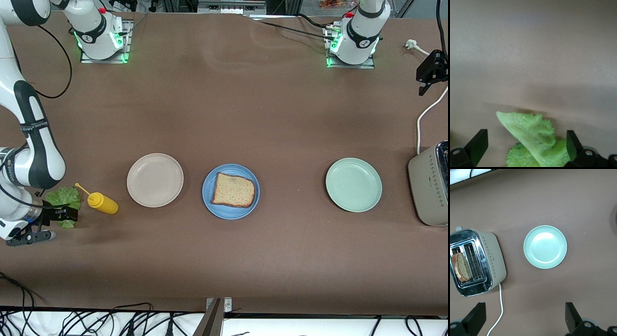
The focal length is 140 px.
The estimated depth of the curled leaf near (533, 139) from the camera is 16cm.
